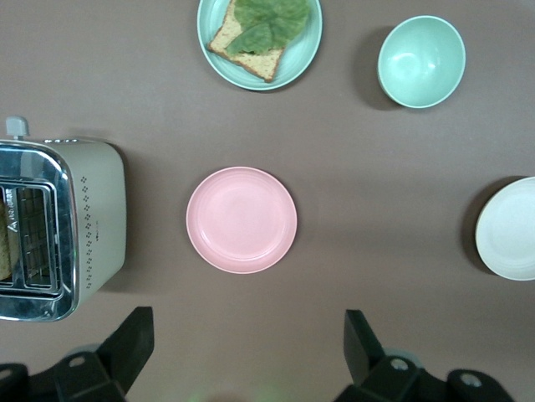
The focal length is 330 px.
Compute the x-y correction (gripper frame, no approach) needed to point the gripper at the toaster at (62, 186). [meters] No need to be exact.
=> 0.26m left and 0.06m up
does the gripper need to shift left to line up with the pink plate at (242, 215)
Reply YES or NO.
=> YES
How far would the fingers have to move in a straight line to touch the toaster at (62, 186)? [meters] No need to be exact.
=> 0.37m
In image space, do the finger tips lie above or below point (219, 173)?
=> below
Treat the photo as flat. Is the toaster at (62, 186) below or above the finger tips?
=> above
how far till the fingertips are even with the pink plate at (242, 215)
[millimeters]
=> 438mm
